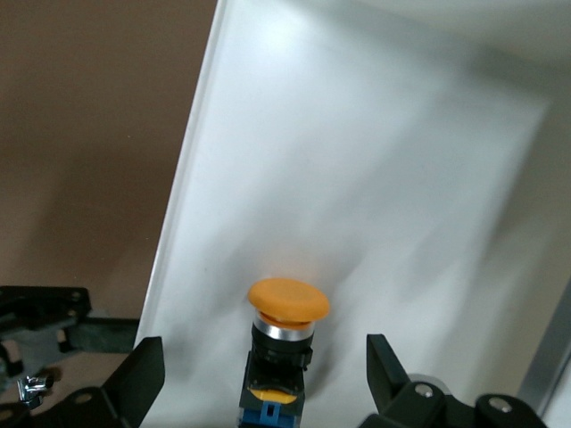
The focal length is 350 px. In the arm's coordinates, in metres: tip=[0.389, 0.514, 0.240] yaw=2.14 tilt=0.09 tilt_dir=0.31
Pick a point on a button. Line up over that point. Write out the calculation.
Button: at (285, 308)
Where the gripper would land: (264, 340)
Offset right in the picture ≈ 0.010 m
Offset up in the picture ≈ 0.015 m
Picture right, in the arm's axes = (cos(yaw), sin(yaw)) = (cos(2.14), sin(2.14)) = (-0.539, 0.842)
Picture up, in the arm's axes = (-sin(yaw), cos(yaw)) = (-0.842, -0.539)
Move = offset right × picture right + offset up × picture up = 0.010 × (-0.539, 0.842) + 0.015 × (-0.842, -0.539) = (-0.018, 0.000) m
Goal = tip + move = (0.389, 0.514) + (-0.018, 0.000) = (0.371, 0.514) m
Distance to move = √((-0.018)² + 0.000²) = 0.018 m
Already lined up (within 0.02 m)? 0.018 < 0.02, so yes
